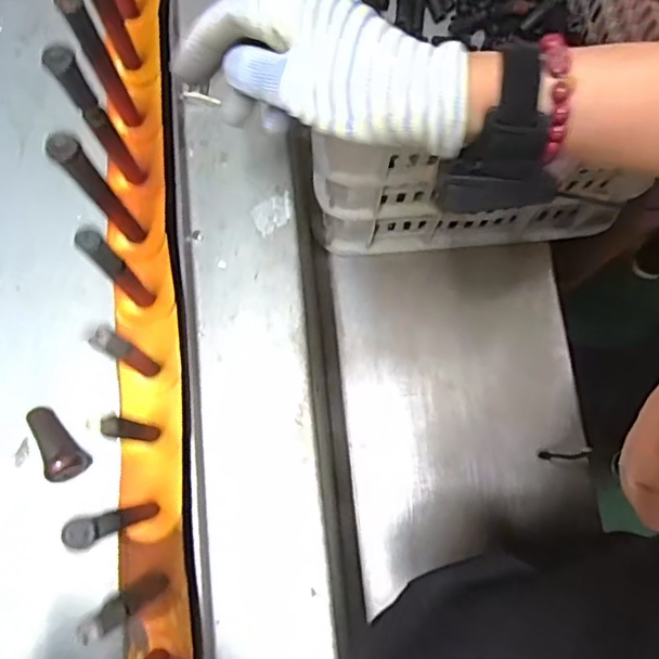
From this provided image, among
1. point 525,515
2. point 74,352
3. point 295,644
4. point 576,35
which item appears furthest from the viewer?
point 576,35

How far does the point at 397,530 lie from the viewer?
64.7cm

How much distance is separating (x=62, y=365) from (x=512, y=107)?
1.255 ft

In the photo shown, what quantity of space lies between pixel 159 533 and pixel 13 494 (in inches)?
4.81

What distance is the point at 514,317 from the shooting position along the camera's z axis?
2.251ft

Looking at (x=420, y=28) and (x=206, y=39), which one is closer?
(x=206, y=39)

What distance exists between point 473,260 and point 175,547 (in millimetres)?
439

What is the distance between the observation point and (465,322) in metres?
0.680

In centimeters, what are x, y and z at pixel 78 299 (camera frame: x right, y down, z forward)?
(-20.5, -2.4, 50.1)

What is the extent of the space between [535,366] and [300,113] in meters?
0.440

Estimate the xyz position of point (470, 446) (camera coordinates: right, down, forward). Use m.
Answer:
(0.152, 0.125, 0.658)

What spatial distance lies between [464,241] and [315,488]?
34.2cm

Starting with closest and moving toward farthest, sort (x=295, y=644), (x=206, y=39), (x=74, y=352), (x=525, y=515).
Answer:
1. (x=206, y=39)
2. (x=295, y=644)
3. (x=74, y=352)
4. (x=525, y=515)

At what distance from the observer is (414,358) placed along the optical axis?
2.170 ft

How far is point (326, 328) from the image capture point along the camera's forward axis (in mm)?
679

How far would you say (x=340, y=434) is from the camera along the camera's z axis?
66.0 centimetres

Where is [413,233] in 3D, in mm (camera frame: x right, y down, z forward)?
(92, -105, 671)

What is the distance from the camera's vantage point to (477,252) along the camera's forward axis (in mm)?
692

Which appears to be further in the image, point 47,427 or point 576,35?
point 576,35

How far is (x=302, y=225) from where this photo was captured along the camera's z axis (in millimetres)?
669

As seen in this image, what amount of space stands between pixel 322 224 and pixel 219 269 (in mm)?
197

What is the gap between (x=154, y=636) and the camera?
426 millimetres

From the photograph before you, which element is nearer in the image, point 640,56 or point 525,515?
point 640,56
